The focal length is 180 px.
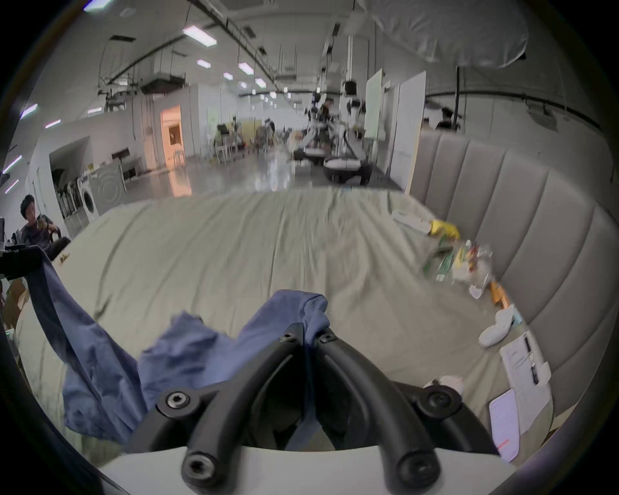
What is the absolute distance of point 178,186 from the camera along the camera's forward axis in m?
3.020

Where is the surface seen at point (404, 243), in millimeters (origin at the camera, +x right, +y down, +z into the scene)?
(264, -13, 469)

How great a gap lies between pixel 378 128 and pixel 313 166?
1471 mm

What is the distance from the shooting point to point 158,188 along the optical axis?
121.93 inches

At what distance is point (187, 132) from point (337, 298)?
7.606 metres

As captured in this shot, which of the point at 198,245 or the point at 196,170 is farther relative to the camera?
the point at 196,170

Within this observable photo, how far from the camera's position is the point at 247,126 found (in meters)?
5.415

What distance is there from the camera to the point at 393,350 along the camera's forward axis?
0.241 metres

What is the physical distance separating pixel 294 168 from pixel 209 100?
5.349 metres

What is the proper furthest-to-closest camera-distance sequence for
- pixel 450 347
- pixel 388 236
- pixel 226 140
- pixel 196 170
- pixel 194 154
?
pixel 194 154 > pixel 226 140 > pixel 196 170 > pixel 388 236 > pixel 450 347

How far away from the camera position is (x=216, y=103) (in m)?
4.675

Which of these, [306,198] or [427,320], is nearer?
[427,320]

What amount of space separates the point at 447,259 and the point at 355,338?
0.356 m

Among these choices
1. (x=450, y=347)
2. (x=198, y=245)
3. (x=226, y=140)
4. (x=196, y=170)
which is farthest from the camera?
(x=226, y=140)

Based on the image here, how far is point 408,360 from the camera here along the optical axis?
0.732 feet

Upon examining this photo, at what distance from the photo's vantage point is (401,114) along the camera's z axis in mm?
2167

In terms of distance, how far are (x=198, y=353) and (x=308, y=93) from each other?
7.475 meters

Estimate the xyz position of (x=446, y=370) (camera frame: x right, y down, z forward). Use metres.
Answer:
(0.221, 0.198, 0.195)

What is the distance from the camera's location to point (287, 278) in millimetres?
366

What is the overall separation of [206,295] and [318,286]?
0.224m

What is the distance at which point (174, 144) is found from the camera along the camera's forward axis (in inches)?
190.66

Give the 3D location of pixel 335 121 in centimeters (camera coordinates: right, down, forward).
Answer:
(33.6, -165.8, 201.0)

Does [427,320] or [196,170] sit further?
[196,170]
